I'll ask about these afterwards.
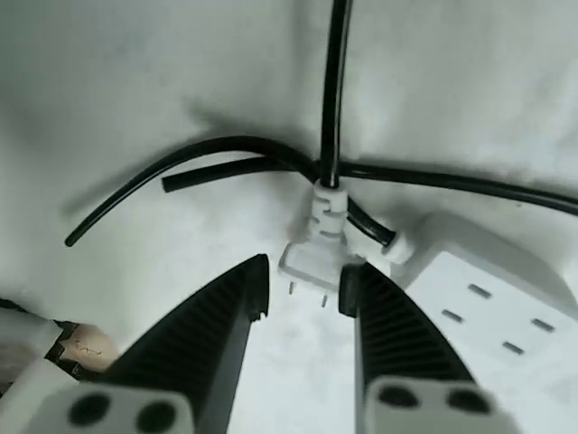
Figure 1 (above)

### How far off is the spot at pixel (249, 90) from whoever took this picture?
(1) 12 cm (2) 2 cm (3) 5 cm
1

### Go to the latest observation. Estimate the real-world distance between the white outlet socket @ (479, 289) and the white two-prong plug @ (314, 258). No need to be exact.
5 cm

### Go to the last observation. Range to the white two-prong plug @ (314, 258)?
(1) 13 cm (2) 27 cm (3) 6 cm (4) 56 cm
1

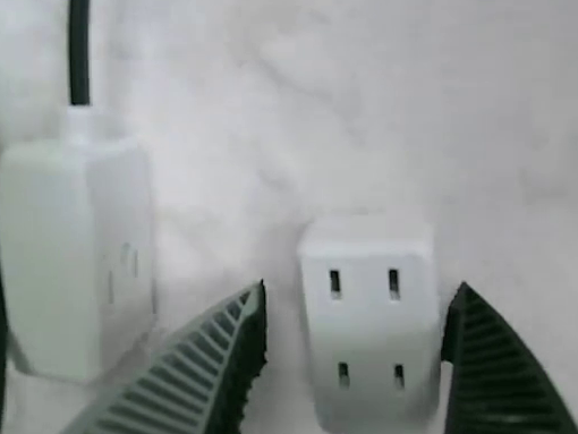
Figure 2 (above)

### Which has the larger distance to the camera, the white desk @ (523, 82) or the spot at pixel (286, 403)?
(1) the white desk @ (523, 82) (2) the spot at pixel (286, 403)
2

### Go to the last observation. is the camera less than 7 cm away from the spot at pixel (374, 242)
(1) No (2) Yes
1

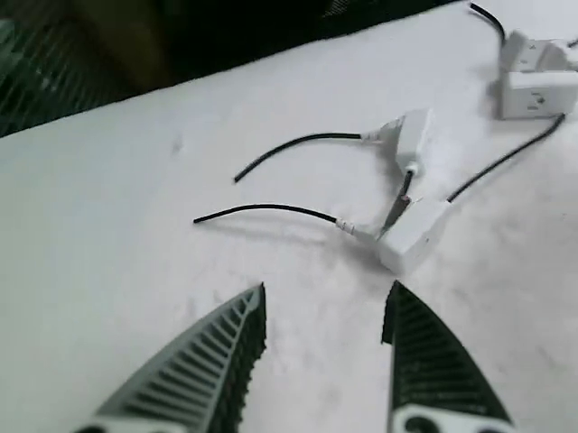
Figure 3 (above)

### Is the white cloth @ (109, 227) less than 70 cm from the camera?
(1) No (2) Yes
2

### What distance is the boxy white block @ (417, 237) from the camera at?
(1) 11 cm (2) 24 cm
2

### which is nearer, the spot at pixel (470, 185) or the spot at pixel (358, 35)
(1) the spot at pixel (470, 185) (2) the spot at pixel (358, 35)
1

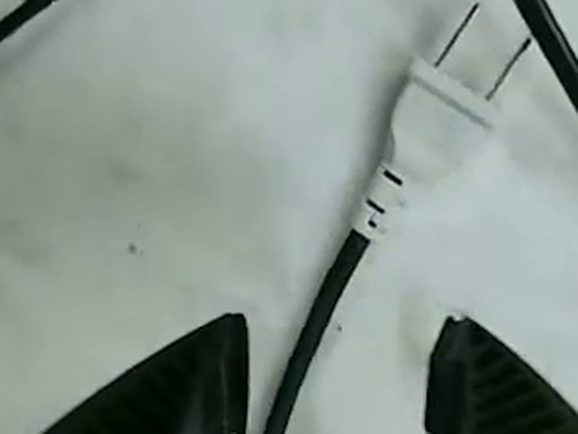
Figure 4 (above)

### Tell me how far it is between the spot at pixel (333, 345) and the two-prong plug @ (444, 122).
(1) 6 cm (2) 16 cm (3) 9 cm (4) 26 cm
1

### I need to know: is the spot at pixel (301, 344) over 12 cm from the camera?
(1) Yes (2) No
1

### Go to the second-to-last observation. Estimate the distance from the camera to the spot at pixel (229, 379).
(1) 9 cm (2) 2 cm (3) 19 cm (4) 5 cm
1

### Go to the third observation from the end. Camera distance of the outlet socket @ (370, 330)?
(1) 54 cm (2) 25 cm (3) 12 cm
3

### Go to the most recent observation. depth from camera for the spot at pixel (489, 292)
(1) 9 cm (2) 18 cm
2

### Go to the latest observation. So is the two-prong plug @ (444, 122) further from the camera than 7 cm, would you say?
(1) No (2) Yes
2

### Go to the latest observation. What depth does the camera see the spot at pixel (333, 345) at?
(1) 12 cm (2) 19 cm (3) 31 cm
2

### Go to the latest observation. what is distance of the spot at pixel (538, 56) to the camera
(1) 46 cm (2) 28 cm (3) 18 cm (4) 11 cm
3

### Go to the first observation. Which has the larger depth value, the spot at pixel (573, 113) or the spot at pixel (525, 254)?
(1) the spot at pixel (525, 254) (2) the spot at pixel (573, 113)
1

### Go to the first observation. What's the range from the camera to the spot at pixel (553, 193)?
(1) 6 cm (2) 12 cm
2

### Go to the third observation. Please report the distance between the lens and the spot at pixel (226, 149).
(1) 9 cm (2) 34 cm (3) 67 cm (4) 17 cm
2

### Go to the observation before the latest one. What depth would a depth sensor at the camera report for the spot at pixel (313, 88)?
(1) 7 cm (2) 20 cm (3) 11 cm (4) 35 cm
4

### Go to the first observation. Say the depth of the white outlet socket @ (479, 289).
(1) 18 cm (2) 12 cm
2

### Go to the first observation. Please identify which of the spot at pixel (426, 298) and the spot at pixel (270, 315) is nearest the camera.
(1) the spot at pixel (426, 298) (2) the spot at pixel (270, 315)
1

